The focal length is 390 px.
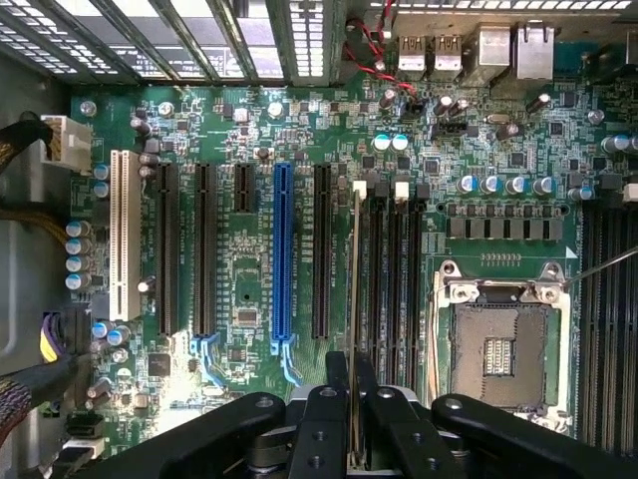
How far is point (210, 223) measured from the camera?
7.96 inches

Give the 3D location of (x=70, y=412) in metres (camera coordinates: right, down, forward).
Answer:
(-0.134, 0.091, 0.210)

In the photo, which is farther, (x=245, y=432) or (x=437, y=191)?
(x=437, y=191)

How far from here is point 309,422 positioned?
0.297 ft

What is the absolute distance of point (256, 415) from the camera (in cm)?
9.4

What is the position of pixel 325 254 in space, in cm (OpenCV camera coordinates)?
(0.4, 0.6, 20.3)

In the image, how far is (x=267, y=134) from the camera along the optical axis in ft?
0.684

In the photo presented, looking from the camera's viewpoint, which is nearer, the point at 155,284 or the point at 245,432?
the point at 245,432

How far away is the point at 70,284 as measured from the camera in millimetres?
200

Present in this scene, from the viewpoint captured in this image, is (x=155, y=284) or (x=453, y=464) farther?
(x=155, y=284)

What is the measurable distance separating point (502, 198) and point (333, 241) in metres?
0.093

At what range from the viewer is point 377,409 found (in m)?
0.099

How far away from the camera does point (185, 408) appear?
0.210 metres

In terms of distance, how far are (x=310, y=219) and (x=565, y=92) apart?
0.152 metres

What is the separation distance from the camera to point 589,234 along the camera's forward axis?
0.204 metres

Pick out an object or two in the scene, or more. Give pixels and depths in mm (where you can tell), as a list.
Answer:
- ram [354,319]
- motherboard [240,270]: 210 mm

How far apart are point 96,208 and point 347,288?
13.9 cm

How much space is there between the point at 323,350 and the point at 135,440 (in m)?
0.114
